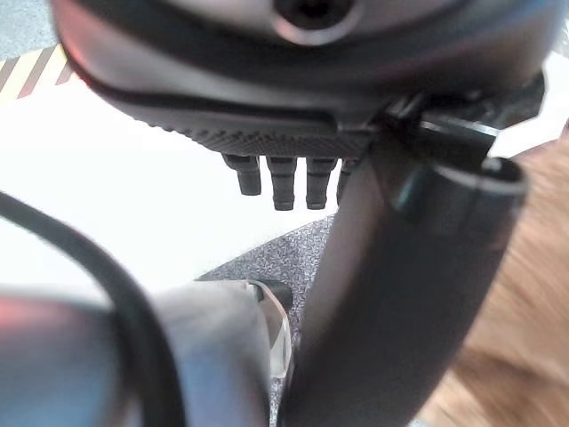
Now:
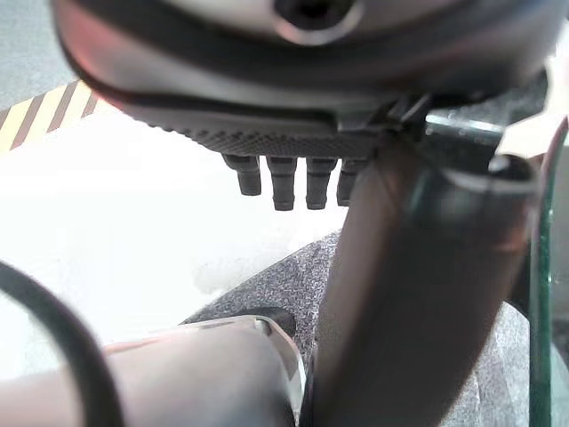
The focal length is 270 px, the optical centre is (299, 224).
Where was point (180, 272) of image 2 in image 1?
[182, 238]
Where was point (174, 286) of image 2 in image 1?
[175, 251]
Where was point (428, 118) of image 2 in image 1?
moved
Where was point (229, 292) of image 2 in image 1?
[230, 261]
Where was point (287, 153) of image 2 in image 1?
on the gripper
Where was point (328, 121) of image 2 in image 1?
on the gripper
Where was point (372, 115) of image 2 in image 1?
on the gripper
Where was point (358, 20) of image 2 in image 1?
on the gripper
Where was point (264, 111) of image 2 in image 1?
on the gripper
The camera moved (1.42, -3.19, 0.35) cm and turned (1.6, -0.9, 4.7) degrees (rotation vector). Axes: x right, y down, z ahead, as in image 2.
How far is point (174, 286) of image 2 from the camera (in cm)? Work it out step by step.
In image 1: (175, 251)
Lens distortion: small
Corrected for the turn = (175, 251) rotated by (-1.6, 0.9, -4.7) degrees = (183, 268)
Parallax in y = 268 - 286 = -18 px
Pixels from centre = 268 - 224 = 44 px
Depth = (focal length * move down - pixels from centre * move ahead) / parallax = (270 * (-3.19) - 44 * 0.35) / (-18) = (-861.3 - 15.4) / (-18) = -876.7 / (-18) = 48.7 cm
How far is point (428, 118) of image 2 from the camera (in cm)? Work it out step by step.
In image 1: it moved, so can't triangulate
Depth by eye ≈ 6.0 cm
